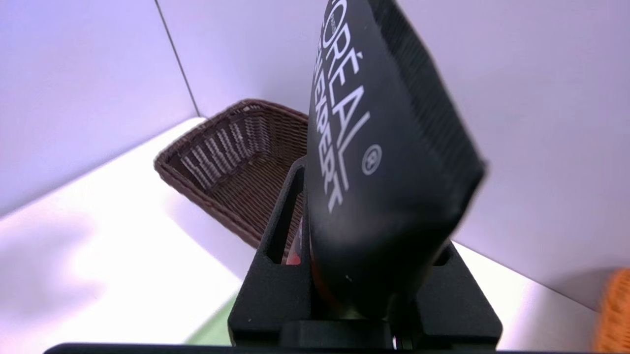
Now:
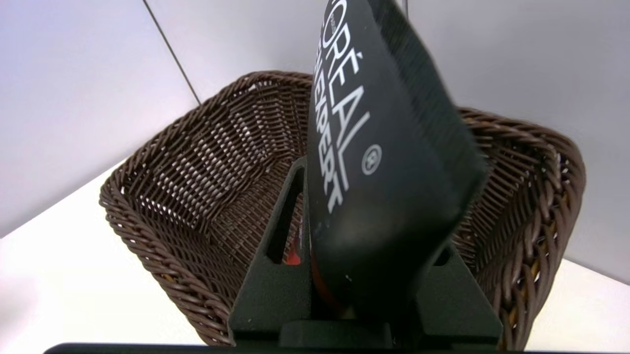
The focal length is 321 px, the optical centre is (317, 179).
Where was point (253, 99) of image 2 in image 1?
[245, 115]
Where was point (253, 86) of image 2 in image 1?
[246, 107]
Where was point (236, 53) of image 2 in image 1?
[235, 82]
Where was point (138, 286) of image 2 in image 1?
[161, 229]
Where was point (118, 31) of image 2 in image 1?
[147, 54]
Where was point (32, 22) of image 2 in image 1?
[92, 45]
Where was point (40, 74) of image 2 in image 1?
[90, 80]
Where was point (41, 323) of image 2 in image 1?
[94, 249]
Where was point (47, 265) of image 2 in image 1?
[88, 216]
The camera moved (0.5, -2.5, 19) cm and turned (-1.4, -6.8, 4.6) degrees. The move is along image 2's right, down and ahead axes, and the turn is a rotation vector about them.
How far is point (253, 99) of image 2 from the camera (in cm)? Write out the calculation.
Match in image 1: (245, 115)
Lens distortion: small
With the camera's turn undone = (245, 115) rotated by (1.4, 6.8, -4.6) degrees = (279, 113)
Parallax in x = 279 - 253 = 26 px
Pixels from centre = 279 - 317 = -38 px
Depth = (focal length · move right - pixels from centre · move ahead) / parallax = (321 · 0.5 - (-38) · 19) / 26 = (160.5 - (-722)) / 26 = 882.5 / 26 = 33.9 cm
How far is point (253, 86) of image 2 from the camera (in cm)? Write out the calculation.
Match in image 1: (246, 107)
Lens distortion: small
With the camera's turn undone = (246, 107) rotated by (1.4, 6.8, -4.6) degrees = (279, 105)
Parallax in x = 279 - 253 = 26 px
Pixels from centre = 279 - 317 = -38 px
Depth = (focal length · move right - pixels from centre · move ahead) / parallax = (321 · 0.5 - (-38) · 19) / 26 = (160.5 - (-722)) / 26 = 882.5 / 26 = 33.9 cm
